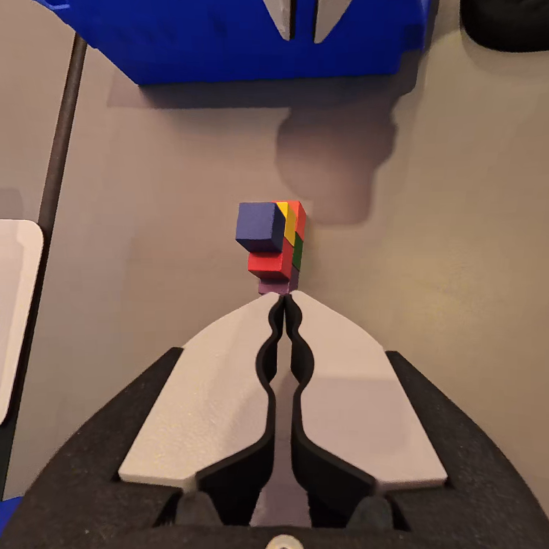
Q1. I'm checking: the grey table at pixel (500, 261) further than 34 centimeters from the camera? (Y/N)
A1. N

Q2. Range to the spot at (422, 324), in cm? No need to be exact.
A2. Roughly 25 centimeters.

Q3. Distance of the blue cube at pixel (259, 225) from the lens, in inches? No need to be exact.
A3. The camera is 9 inches from the blue cube at pixel (259, 225).

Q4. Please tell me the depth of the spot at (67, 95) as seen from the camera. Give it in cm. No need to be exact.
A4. The spot at (67, 95) sits about 43 centimeters away.

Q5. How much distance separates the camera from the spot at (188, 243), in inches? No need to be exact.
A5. Looks like 13 inches.

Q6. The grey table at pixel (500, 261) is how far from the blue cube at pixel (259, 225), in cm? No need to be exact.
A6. It's about 17 centimeters.

